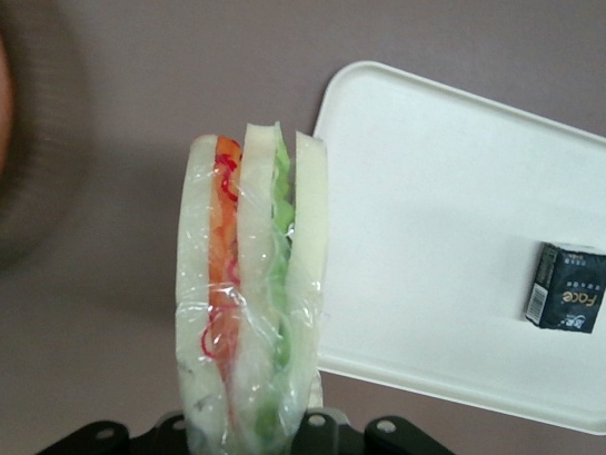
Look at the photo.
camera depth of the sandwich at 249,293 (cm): 11
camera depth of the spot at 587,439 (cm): 42
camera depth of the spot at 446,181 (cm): 36
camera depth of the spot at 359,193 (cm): 36
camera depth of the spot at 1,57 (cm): 28
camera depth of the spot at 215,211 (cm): 12
